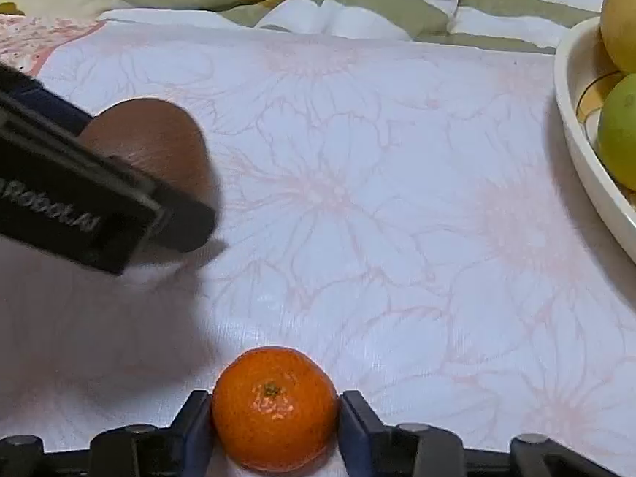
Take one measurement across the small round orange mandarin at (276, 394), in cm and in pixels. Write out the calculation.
Real size ≈ 3.6 cm
Edges: (266, 474), (282, 347)
Size in pixels = √((282 − 266)² + (474 − 347)²) = 128 px
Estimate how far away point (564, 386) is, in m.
0.167
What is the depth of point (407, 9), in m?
0.517
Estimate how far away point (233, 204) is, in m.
0.210
